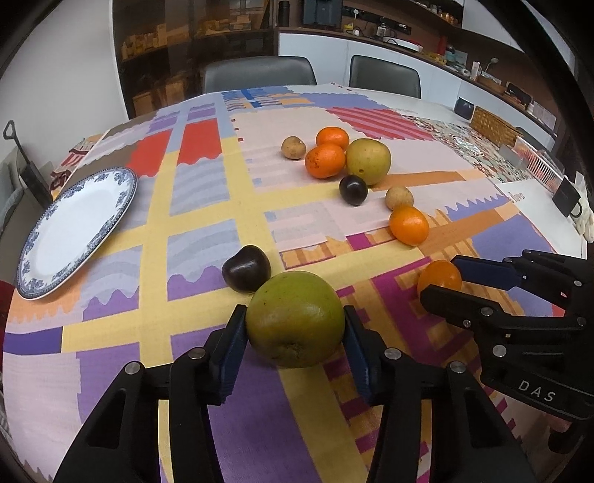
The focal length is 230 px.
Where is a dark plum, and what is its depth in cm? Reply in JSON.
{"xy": [247, 268], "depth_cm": 13.1}
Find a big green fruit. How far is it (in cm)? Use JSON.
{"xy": [295, 318], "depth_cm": 9.0}
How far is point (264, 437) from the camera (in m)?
0.091
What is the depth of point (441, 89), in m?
1.121
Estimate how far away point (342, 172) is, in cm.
23.2
